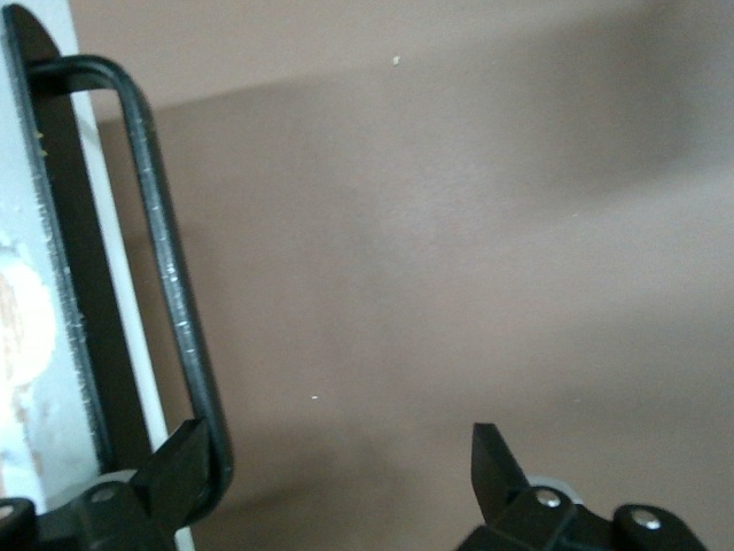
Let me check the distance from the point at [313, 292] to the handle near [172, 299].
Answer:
Straight line: 15 centimetres.
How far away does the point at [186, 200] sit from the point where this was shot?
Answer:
Approximately 30 centimetres.
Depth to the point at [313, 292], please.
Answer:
The point at [313, 292] sits about 30 centimetres away.
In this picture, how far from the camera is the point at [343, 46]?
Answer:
Depth: 31 centimetres.
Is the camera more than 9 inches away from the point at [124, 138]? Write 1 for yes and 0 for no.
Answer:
1
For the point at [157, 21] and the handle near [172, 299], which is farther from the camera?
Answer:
I think the point at [157, 21].
